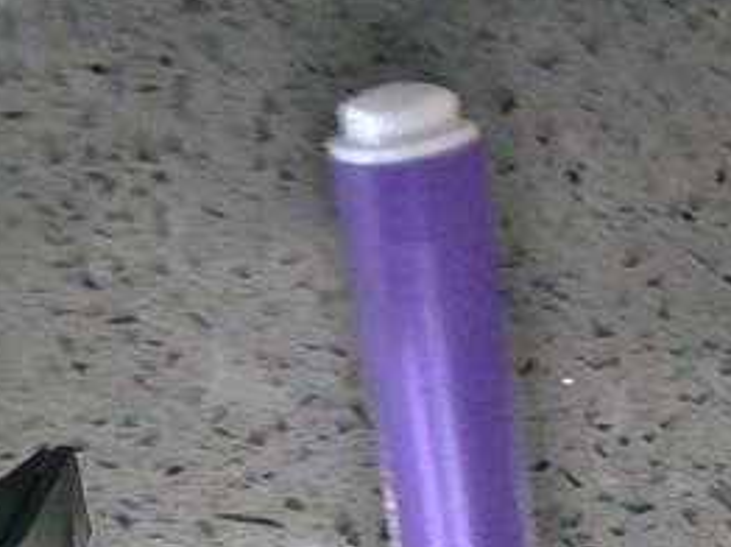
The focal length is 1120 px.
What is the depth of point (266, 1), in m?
0.12
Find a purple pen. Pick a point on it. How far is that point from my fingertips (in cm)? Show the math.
Where the fingertips would meet: at (520, 496), depth ≈ 10.2 cm
Purple pen: at (408, 163), depth ≈ 11.4 cm
Forward = object depth - fingertip depth = 11.4 - 10.2 = 1.2 cm
Right of the fingertips ≈ -1.0 cm
Down from the fingertips ≈ -3.1 cm
Distance = √(forward² + right² + down²) = √(1.2² + (-1.0)² + (-3.1)²) = 3.5 cm
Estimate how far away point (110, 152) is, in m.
0.13
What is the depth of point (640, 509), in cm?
13.4
